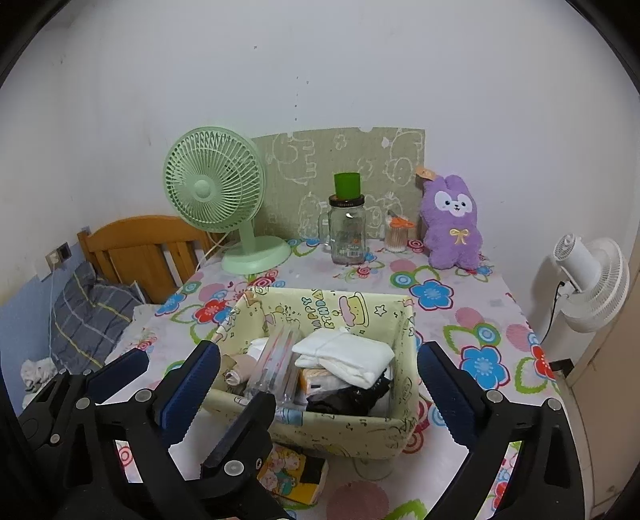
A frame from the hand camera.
Q1. How far away does the green desk fan at 216,191 sit from the point where this was shot? A rough figure will do. Spell it out.
A1. Thirty-eight centimetres.

Q2. Could you check which is nearer to the camera, the dark garment at 352,396 or the yellow fabric basket at 340,434?
A2. The yellow fabric basket.

Q3. Tell me how far into the scene the purple plush rabbit at 452,223 sits, measured from the camera. A rough figure will do. Spell it out.
A3. Forty-four centimetres.

Q4. please estimate depth for the spot at 413,282
A rough figure will do. Spell it out.
A4. Forty-four centimetres.

Q5. What's the distance to the folded white cloth at 344,356 from the camera position? A rough figure will do. Spell it out.
A5. Twenty-one centimetres.

Q6. How long would a straight line from the purple plush rabbit at 452,223 to the green desk fan at 216,191 be? A rough figure will do. Spell it out.
A6. Forty-five centimetres.

Q7. Work out how far the floral tablecloth at 472,320 is from the camera's viewpoint. A rough figure will do. Spell it out.
A7. Thirty-three centimetres.

Q8. Identify the one closer to the camera: the rolled beige cloth at 240,370 or the spot at 142,294.
A8. The rolled beige cloth at 240,370.

